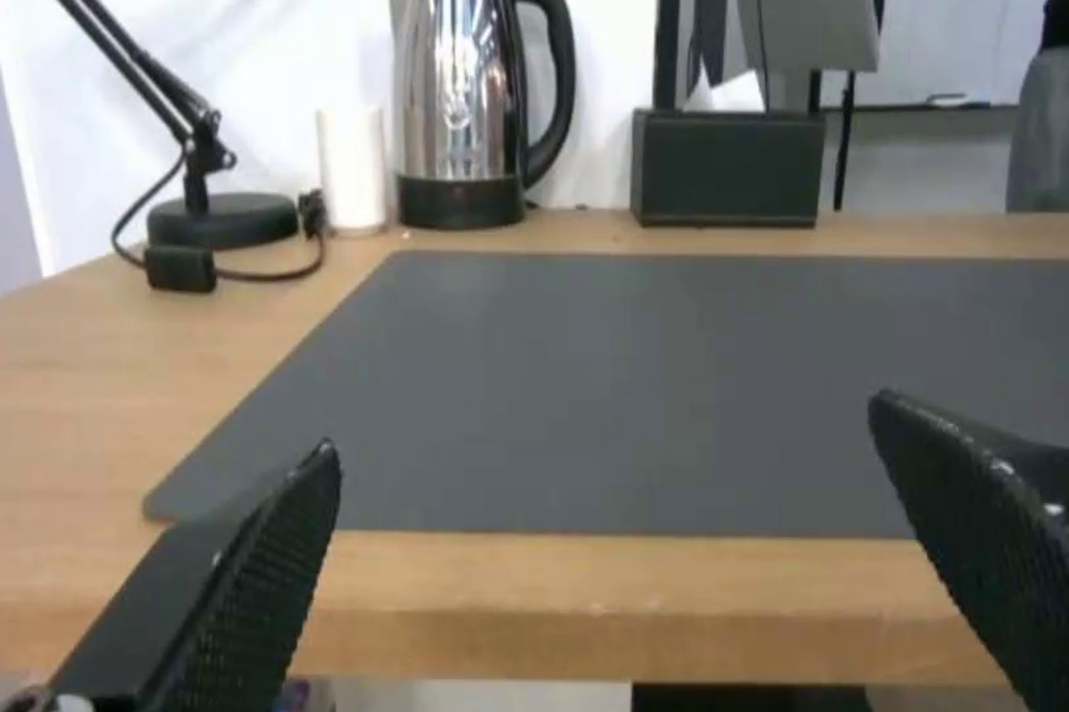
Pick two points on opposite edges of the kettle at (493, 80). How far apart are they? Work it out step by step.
Actual span ≈ 20.4 cm
Endpoints: (394, 77), (574, 84)
Span in pixels = √((574 - 394)² + (84 - 77)²) = 180 px
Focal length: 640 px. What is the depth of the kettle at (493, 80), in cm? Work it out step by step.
Depth = focal length · actual span / span in pixels = 640 · 20.4 / 180 = 72.5 cm
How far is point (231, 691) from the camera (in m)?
0.082
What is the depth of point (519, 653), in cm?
19.1
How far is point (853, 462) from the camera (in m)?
0.263
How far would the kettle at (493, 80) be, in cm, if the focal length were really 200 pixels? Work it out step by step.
Depth = focal length · actual span / span in pixels = 200 · 20.4 / 180 = 22.7 cm
